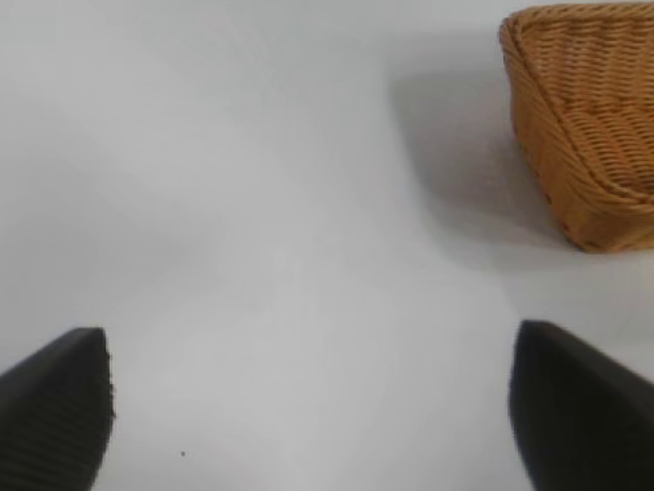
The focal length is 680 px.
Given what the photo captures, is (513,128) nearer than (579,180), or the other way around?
(579,180)

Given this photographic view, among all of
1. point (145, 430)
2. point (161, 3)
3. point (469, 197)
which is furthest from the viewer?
point (161, 3)

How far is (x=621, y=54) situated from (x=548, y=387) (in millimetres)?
483

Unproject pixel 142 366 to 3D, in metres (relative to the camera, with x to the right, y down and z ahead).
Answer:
(-0.106, 0.069, 0.393)

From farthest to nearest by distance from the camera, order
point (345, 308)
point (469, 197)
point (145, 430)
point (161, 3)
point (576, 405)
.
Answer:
point (161, 3), point (469, 197), point (345, 308), point (145, 430), point (576, 405)

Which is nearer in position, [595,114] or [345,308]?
[345,308]

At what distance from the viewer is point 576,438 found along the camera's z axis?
0.10 meters

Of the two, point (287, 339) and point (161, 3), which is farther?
point (161, 3)

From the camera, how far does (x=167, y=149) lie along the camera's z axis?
50.2cm

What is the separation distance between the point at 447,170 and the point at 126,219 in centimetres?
23.3

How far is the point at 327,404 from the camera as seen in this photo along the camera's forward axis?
38.5cm

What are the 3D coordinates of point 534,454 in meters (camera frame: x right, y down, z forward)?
(0.035, 0.035, 0.116)

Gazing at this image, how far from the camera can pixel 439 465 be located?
0.37 meters

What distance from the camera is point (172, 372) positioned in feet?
1.28

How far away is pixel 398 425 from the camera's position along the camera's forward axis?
381 mm

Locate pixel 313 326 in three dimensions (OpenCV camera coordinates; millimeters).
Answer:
(-8, 49, 416)

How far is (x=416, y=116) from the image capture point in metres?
0.54

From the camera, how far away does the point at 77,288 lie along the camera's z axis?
16.66 inches

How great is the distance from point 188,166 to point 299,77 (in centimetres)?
13.3

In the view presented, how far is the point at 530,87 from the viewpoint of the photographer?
44.0 cm

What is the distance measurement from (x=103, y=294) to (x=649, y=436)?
38.2 cm

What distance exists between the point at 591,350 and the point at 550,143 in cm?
34.1

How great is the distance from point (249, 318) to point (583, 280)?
21.9 cm
